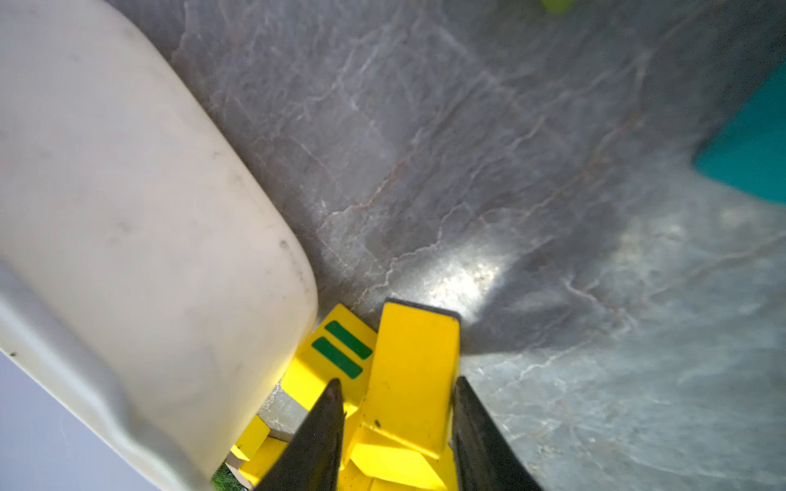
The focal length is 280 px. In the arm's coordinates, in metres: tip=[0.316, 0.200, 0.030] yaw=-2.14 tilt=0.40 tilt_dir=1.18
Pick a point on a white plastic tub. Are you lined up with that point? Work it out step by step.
White plastic tub: pixel (118, 232)
Where the gripper would land: (395, 396)
Offset right in the picture ≈ -0.051 m
Offset up in the picture ≈ 0.063 m
Picture right, in the arm's axes = (cos(yaw), sin(yaw)) = (cos(-2.14), sin(-2.14)) = (-0.539, -0.842)
Picture up, in the arm's axes = (-sin(yaw), cos(yaw)) = (0.842, -0.539)
Move = offset right × picture right + offset up × picture up = -0.051 × (-0.539, -0.842) + 0.063 × (0.842, -0.539) = (0.081, 0.009) m
New position = tip + move = (0.316, 0.200) + (0.081, 0.009) = (0.397, 0.209) m
Distance to move = √(0.081² + 0.009²) = 0.081 m
Lined up (within 0.02 m)? 0.081 ≥ 0.02, so no
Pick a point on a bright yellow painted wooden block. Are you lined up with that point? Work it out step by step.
Bright yellow painted wooden block: pixel (416, 356)
Where the gripper would land: (395, 396)
Offset right in the picture ≈ 0.005 m
Offset up in the picture ≈ 0.015 m
Picture right, in the arm's axes = (cos(yaw), sin(yaw)) = (cos(-2.14), sin(-2.14)) = (-0.539, -0.842)
Picture up, in the arm's axes = (-sin(yaw), cos(yaw)) = (0.842, -0.539)
Move = offset right × picture right + offset up × picture up = 0.005 × (-0.539, -0.842) + 0.015 × (0.842, -0.539) = (0.010, -0.012) m
New position = tip + move = (0.316, 0.200) + (0.010, -0.012) = (0.326, 0.188) m
Distance to move = √(0.010² + (-0.012)²) = 0.016 m
Lined up (within 0.02 m)? 0.016 < 0.02, so yes
